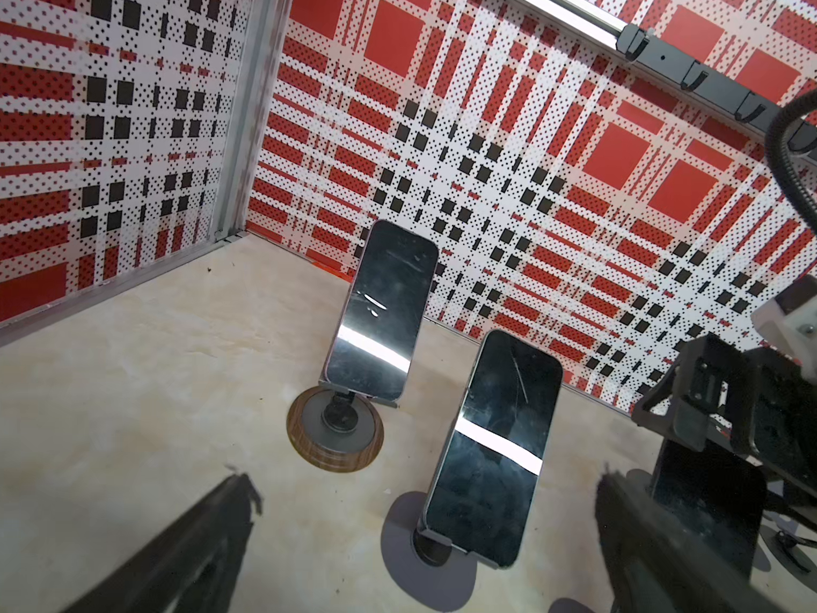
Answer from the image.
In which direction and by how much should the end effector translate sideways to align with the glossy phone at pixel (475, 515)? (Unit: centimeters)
Right 3.8 centimeters
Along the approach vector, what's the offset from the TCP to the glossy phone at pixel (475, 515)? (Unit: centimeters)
9.7 centimeters
